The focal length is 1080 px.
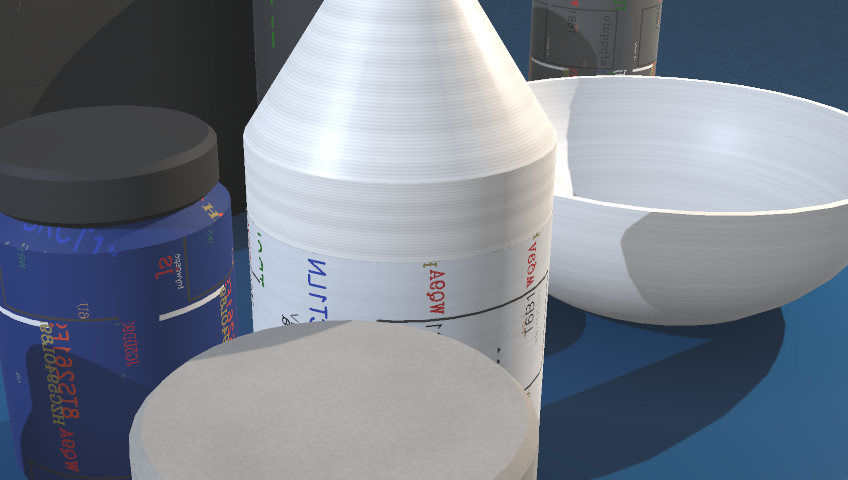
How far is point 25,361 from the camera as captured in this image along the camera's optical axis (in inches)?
11.10

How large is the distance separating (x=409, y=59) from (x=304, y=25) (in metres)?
0.22

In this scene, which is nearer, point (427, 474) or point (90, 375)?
point (427, 474)

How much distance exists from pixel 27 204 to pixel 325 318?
0.09 meters

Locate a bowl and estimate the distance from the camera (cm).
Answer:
(696,171), 49.0 cm

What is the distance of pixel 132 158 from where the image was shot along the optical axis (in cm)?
27.0

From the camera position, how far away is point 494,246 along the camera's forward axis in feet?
0.71

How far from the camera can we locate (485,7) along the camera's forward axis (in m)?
4.23

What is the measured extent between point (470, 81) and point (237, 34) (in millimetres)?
284

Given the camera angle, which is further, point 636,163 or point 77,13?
point 636,163

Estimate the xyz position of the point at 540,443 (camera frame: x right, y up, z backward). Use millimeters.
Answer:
(36, -63, -333)

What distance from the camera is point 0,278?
0.28 m

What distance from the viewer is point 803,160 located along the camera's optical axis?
0.46 metres

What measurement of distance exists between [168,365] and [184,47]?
0.20 metres

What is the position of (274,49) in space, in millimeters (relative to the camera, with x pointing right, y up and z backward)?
(-60, 77, -434)

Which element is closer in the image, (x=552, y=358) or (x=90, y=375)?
(x=90, y=375)

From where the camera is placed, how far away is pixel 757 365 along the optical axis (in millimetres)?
379

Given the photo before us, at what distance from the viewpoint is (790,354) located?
387 mm
